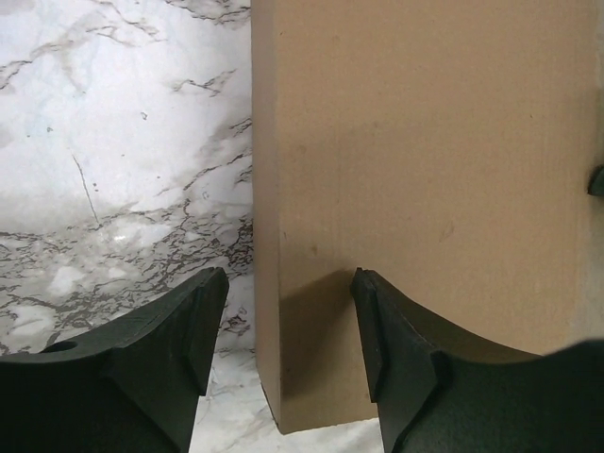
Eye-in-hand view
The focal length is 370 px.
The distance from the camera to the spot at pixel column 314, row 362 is 0.150 m.
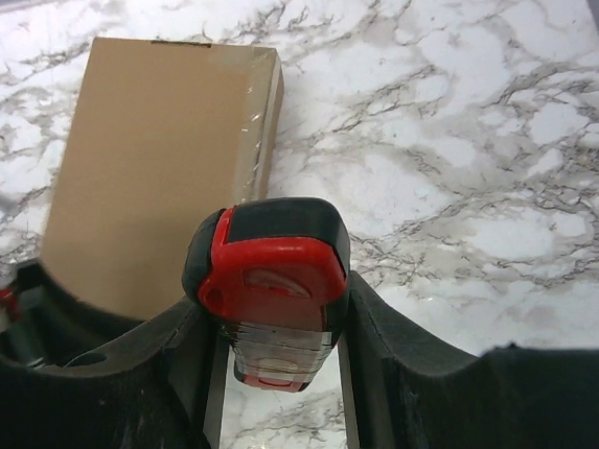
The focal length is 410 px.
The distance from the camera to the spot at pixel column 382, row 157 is 0.412 m.
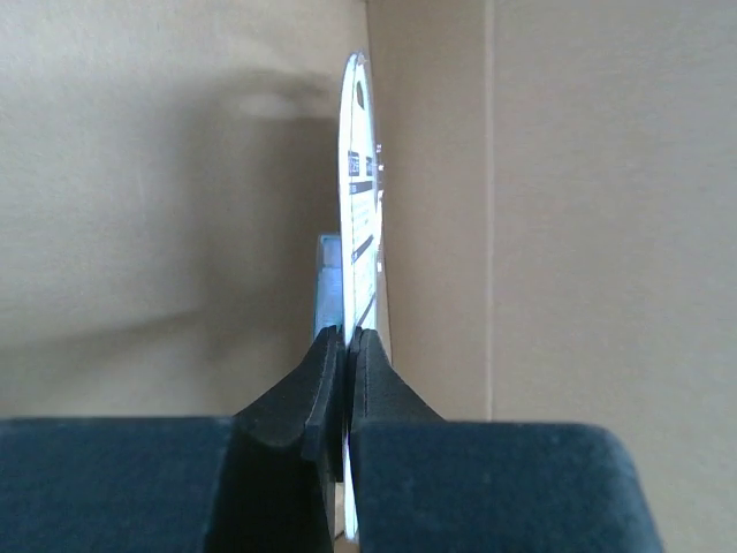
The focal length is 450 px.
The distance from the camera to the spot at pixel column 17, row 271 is 0.128 m.
